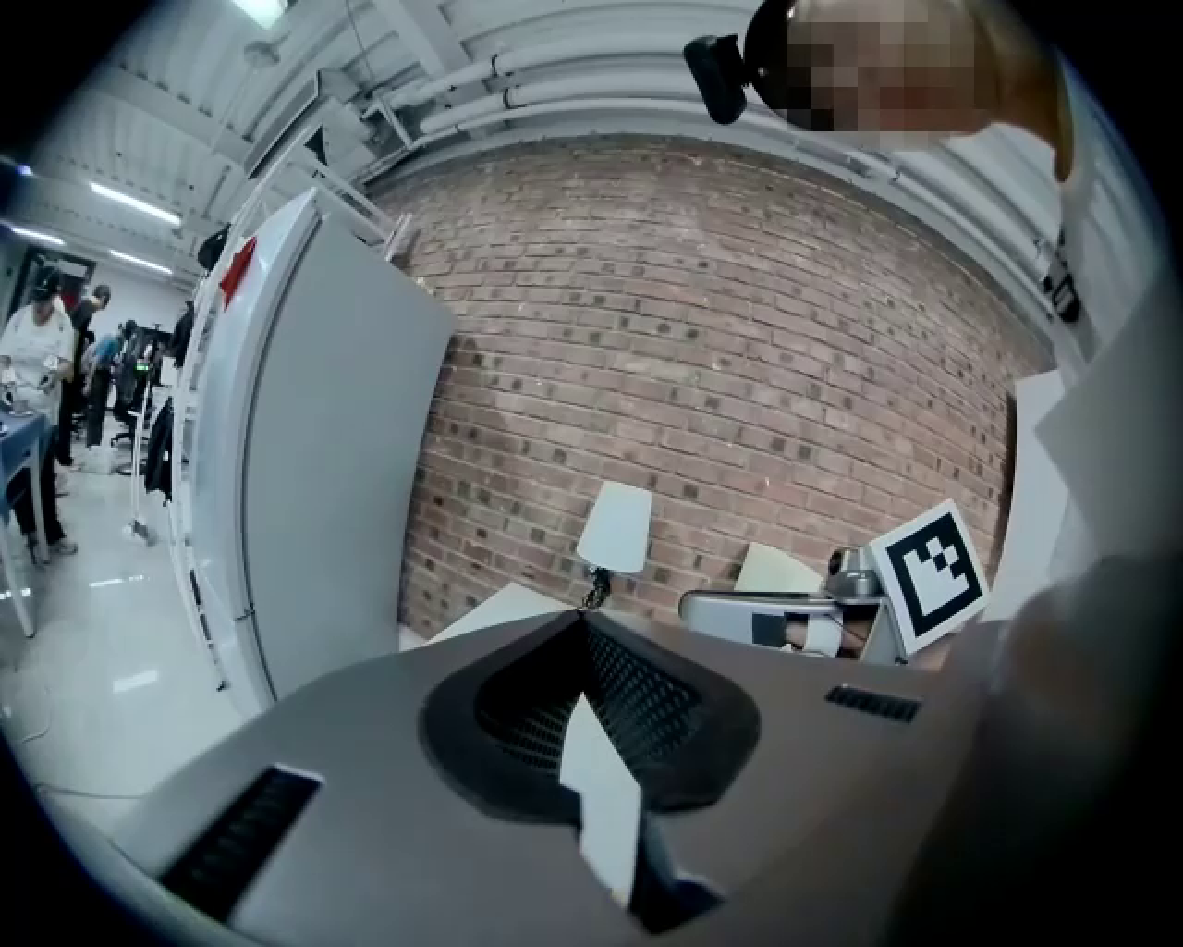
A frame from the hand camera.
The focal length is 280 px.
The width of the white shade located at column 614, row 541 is 13.6 cm.
